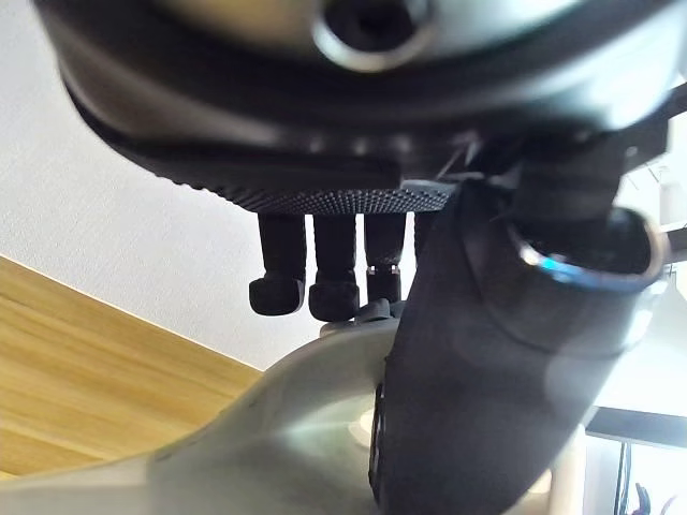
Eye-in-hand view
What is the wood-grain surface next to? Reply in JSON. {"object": "wood-grain surface", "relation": "next to", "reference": "plain white surface"}
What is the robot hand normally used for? It is used for gripping and handling objects.
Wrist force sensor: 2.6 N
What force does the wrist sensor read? 2.6 N
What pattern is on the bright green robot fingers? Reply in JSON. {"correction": "The robot fingers are black, not bright green, and have no obvious printed pattern."}
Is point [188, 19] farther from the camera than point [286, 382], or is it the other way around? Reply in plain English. Point [286, 382] is further away.
